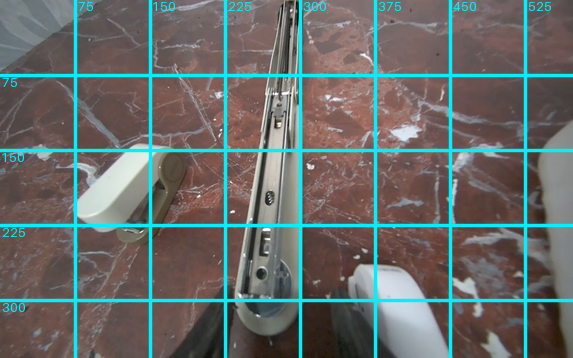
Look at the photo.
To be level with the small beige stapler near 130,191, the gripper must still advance four centimetres.
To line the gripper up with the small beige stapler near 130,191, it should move nine centimetres left and three centimetres up.
